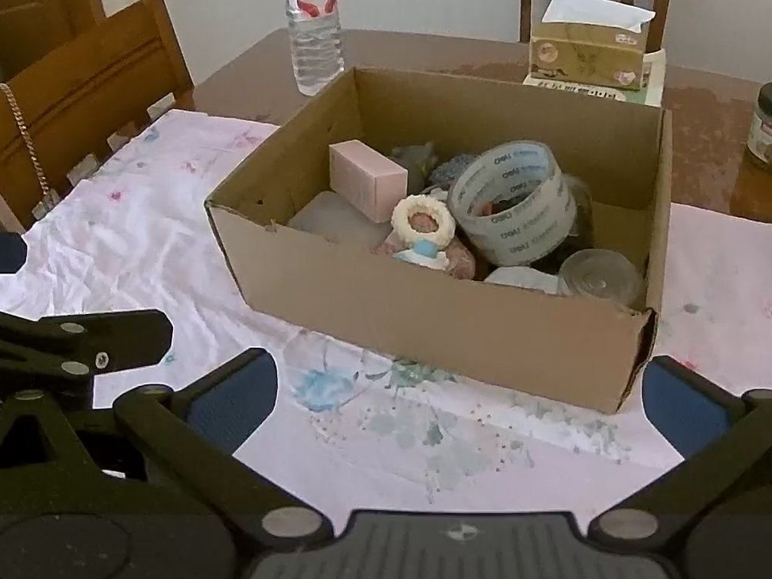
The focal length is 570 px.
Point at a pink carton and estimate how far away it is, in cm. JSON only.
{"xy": [368, 179], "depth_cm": 42.4}
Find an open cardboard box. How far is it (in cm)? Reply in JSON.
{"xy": [434, 321], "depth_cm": 33.6}
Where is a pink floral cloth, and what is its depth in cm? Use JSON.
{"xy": [136, 206], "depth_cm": 52.5}
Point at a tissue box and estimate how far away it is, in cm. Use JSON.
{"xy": [591, 49], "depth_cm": 60.9}
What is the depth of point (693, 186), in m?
0.53
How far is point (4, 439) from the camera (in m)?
0.06
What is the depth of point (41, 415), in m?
0.07
